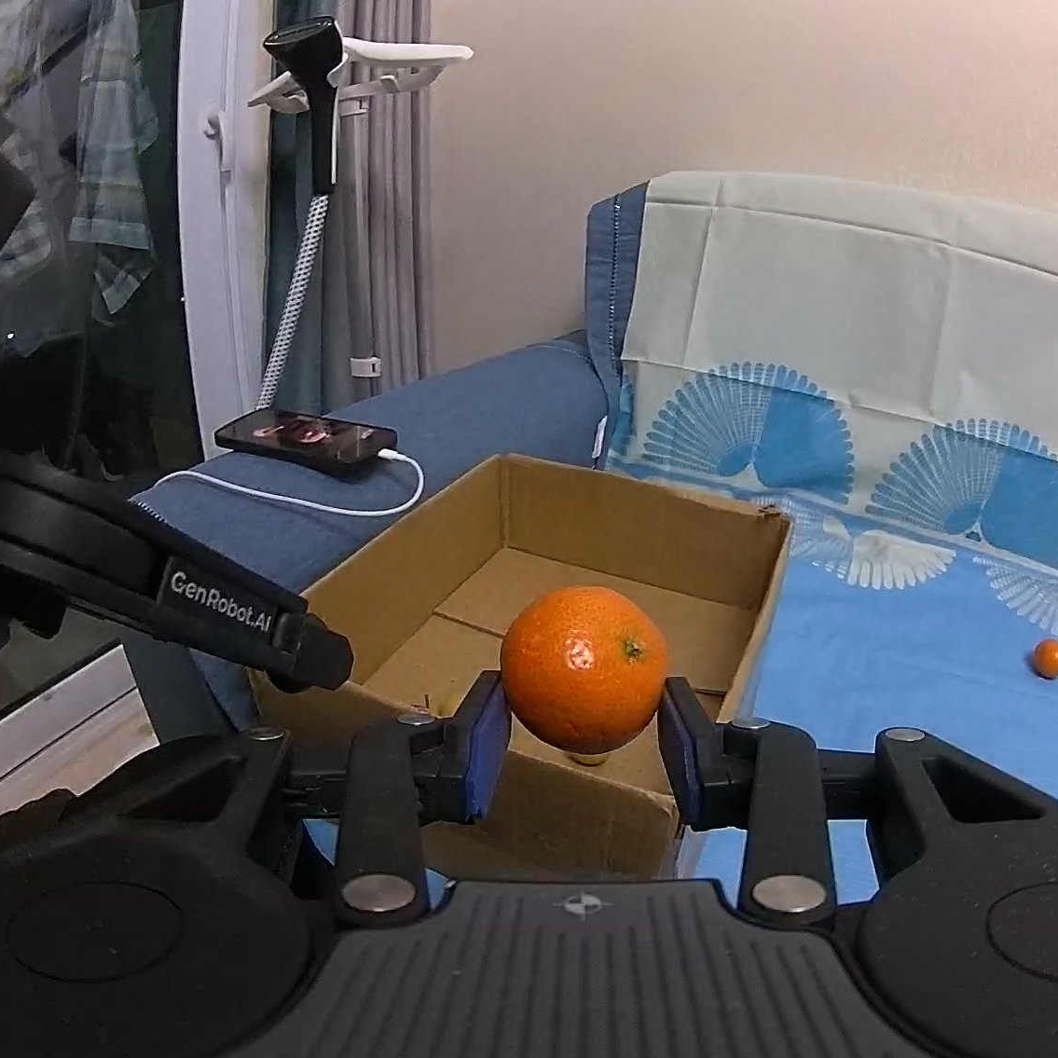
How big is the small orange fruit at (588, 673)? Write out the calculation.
True size ≈ 3.3 cm
Edges: (524, 609), (643, 728)
Apparent size = sqrt((643 - 524)^2 + (728 - 609)^2) = 168 px
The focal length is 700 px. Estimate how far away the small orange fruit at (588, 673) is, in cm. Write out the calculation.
Depth = focal length * true size / apparent size = 700 * 3.3 / 168 = 13.8 cm
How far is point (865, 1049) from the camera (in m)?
0.037
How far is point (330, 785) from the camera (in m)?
0.089
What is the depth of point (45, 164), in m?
1.004
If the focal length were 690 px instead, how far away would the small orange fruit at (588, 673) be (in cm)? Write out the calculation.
Depth = focal length * true size / apparent size = 690 * 3.3 / 168 = 13.6 cm
